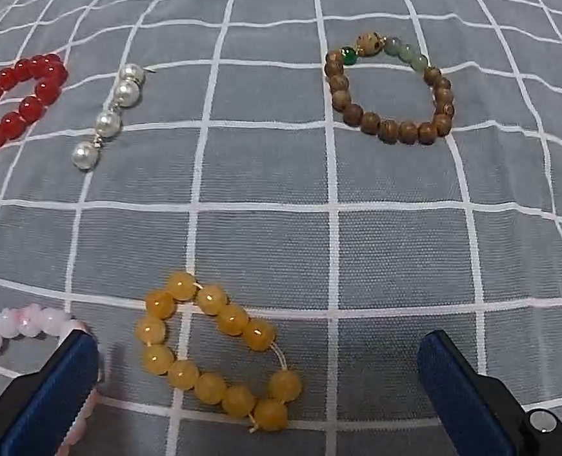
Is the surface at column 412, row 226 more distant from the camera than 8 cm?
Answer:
yes
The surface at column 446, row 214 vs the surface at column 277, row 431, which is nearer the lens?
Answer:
surface at column 277, row 431
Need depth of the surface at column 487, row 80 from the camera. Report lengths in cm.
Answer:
16
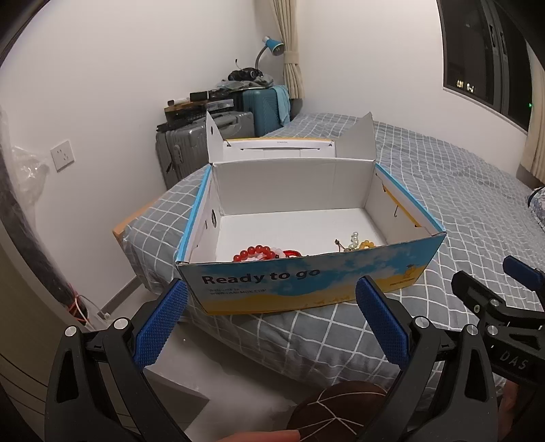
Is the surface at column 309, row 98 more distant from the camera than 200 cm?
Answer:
no
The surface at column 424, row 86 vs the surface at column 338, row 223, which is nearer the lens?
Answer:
surface at column 338, row 223
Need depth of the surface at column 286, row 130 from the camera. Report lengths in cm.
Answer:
105
